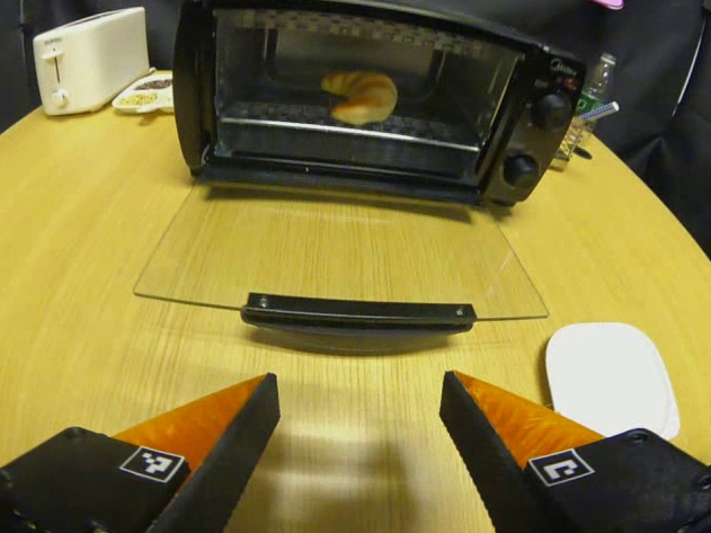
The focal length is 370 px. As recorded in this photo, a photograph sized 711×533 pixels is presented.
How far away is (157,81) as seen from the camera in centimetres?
43.4

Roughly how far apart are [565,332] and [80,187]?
1.516 ft

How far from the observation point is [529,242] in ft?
1.039

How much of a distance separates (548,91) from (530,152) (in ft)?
0.214

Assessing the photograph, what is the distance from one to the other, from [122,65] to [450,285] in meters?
0.580

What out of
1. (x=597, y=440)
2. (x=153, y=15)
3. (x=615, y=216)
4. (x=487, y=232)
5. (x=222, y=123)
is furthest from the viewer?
(x=153, y=15)

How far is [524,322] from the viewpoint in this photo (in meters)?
0.249

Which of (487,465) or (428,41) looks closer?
(487,465)

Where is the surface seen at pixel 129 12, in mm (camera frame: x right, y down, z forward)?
(-368, -432, 337)

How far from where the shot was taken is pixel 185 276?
23.9 centimetres

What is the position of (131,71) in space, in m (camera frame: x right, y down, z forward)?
(-0.375, -0.346, 0.419)

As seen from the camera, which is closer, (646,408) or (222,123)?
(646,408)

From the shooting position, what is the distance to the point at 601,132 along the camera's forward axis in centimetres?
70.2

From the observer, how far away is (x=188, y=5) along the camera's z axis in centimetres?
16.8

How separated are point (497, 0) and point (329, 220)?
0.674m

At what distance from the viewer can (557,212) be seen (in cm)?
36.2

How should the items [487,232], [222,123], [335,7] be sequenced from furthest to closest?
1. [487,232]
2. [222,123]
3. [335,7]

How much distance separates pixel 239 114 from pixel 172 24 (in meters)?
0.499

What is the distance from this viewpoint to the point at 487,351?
230 mm

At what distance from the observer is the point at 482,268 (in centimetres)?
28.5

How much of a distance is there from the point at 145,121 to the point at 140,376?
0.382 m

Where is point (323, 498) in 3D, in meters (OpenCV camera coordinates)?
(-0.018, 0.140, 0.152)

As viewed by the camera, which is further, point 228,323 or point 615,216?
point 615,216
